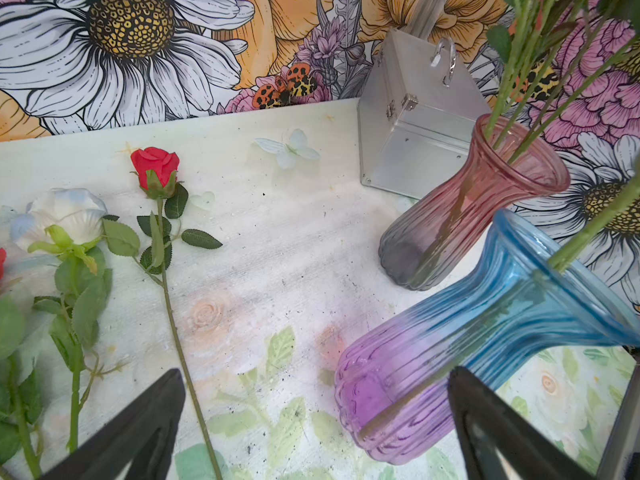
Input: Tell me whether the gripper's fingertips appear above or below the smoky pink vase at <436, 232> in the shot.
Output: below
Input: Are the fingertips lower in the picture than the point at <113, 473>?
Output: no
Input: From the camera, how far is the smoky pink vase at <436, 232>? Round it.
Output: ~13 in
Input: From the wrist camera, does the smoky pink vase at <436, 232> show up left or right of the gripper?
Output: right
